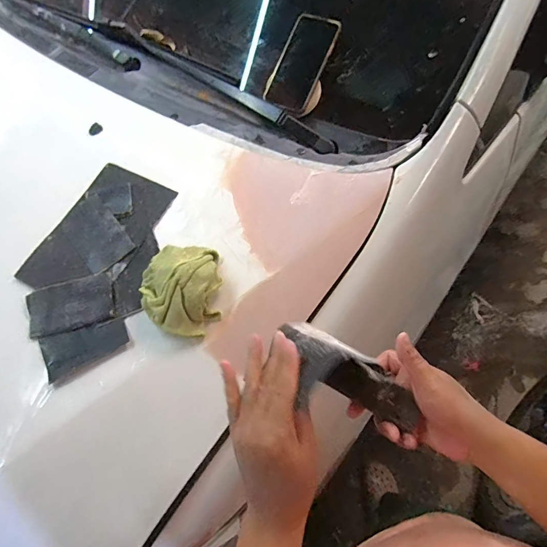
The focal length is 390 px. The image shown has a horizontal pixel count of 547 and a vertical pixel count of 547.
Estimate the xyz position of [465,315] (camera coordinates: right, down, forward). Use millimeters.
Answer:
(946, 205, 1882)

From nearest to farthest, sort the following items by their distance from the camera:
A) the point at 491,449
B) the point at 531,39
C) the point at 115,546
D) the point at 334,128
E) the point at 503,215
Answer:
1. the point at 491,449
2. the point at 115,546
3. the point at 334,128
4. the point at 531,39
5. the point at 503,215

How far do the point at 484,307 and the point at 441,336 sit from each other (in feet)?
0.91

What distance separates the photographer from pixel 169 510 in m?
0.50

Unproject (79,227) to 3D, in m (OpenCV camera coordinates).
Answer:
(-0.293, -0.070, 0.589)

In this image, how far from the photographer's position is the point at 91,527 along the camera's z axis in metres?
0.49

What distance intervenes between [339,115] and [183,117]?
0.906ft

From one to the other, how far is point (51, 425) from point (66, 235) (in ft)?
0.88

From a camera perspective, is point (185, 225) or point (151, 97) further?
point (151, 97)

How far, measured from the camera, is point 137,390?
1.674 ft

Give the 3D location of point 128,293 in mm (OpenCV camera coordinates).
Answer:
(-205, 27, 551)

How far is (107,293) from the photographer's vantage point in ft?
1.80

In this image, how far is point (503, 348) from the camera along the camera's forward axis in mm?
1697

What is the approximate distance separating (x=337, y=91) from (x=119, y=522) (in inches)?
28.38

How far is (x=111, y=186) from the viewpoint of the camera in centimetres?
61.9

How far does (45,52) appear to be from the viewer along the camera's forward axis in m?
0.82

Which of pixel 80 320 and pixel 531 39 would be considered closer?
pixel 80 320

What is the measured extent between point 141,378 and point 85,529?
0.631ft

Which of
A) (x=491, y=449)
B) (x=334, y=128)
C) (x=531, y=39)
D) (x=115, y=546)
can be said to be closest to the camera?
(x=491, y=449)

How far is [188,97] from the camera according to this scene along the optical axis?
0.72m

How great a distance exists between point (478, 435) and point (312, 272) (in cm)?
27.7

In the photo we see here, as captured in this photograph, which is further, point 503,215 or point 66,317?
point 503,215

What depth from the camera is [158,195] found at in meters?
0.61
